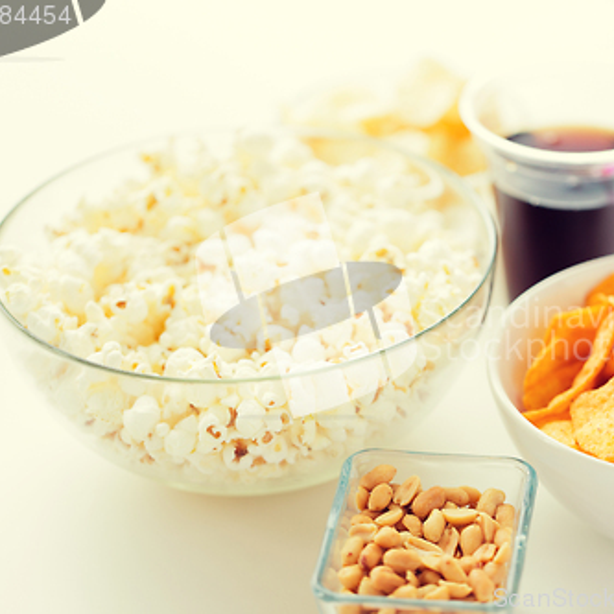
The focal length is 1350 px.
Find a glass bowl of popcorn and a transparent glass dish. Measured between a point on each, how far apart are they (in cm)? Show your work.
Glass bowl of popcorn: at (242, 299), depth ≈ 59.7 cm
Transparent glass dish: at (201, 391), depth ≈ 54.2 cm
Difference in the image plane ≈ 3.8 cm
Depth difference = 59.7 - 54.2 = 5.5 cm
Total distance = √(difference in the image plane² + depth difference²) = √(3.8² + 5.5²) = 6.7 cm
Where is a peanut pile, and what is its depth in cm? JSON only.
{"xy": [426, 541], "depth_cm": 52.1}
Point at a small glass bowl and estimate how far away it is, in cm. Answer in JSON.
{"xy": [428, 476], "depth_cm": 55.0}
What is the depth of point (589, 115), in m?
0.75
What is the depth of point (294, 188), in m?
0.67
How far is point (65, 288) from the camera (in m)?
0.59
